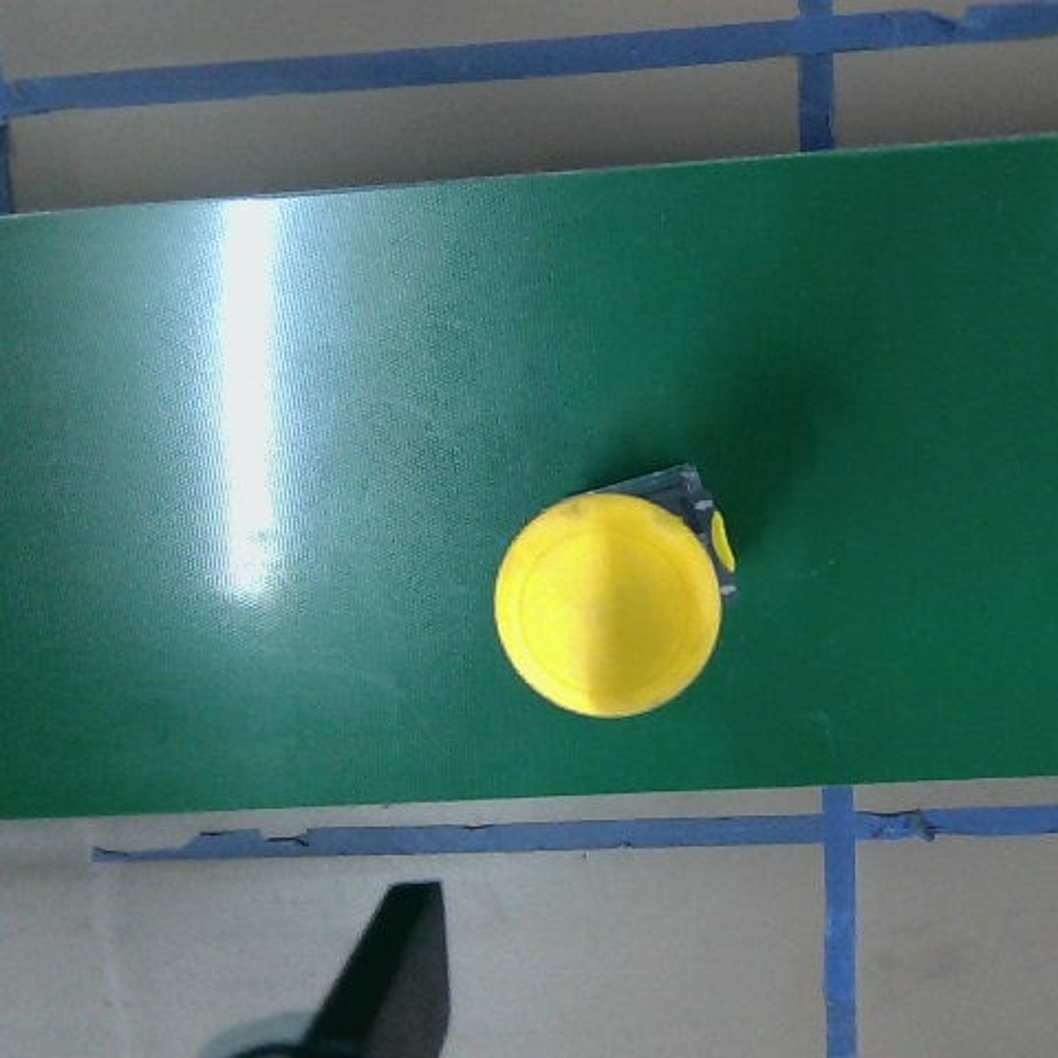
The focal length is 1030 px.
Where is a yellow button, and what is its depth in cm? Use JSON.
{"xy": [609, 607], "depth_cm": 18.4}
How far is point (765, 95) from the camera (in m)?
0.289
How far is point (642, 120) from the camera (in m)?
0.292
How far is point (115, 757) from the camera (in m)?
0.258
